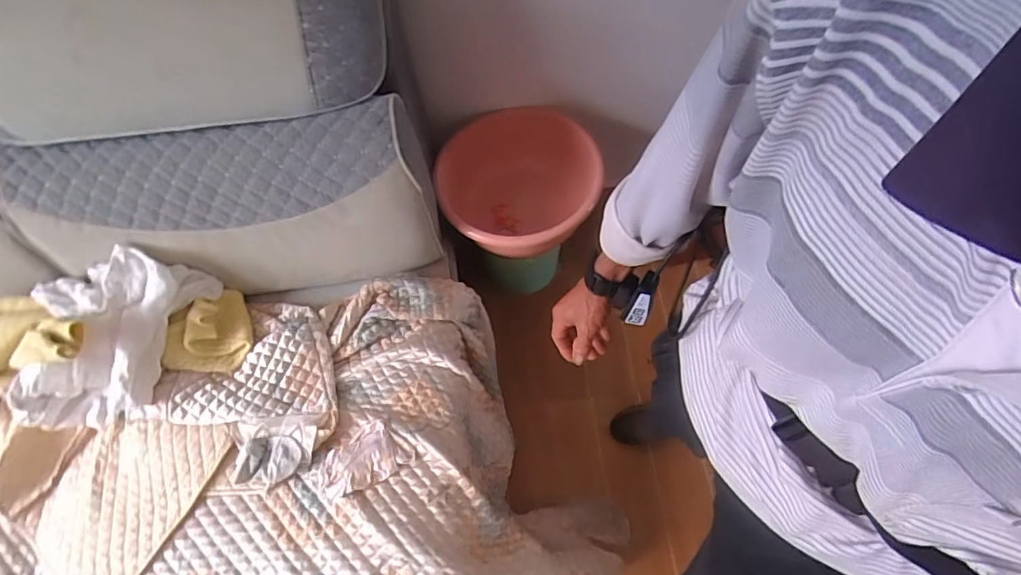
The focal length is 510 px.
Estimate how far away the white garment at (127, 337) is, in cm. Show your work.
Edges: (31, 291), (223, 291)
Real size ≈ 35.7 cm
Size in pixels = 223 - 31 = 192 px
Distance = focal length × real size / size in pixels = 510 × 35.7 / 192 = 94.8 cm
